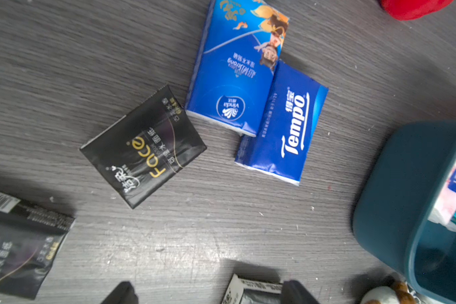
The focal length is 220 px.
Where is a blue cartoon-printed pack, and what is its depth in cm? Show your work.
Location: (246, 28)
Opposite edges: (199, 47), (274, 69)
Size in pixels = sqrt((274 - 199)**2 + (69 - 47)**2) = 78 px
Actual size ~ 5.0 cm
Depth = focal length * actual size / size in pixels = 220 * 5.0 / 78 = 14.1 cm
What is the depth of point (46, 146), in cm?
13.6
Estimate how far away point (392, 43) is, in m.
0.219
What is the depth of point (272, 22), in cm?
14.0
